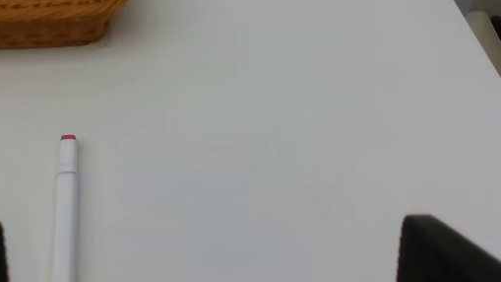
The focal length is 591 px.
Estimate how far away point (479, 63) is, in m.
0.519
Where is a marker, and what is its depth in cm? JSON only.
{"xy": [65, 232], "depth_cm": 40.7}
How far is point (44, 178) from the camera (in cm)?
45.1
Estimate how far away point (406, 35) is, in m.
0.549
